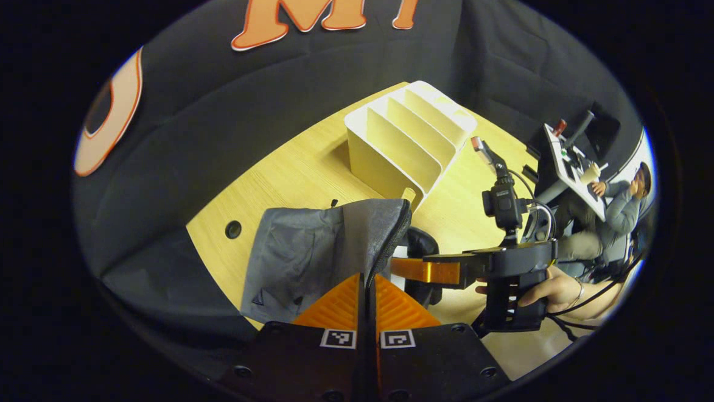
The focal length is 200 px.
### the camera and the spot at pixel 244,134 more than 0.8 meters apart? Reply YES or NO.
NO

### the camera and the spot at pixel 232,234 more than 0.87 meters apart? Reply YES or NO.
NO

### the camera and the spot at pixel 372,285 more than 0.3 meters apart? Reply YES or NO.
NO

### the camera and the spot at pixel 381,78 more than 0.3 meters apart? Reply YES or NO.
YES

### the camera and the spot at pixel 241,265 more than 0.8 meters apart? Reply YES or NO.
NO

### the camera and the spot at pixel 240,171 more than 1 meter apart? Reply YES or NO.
NO

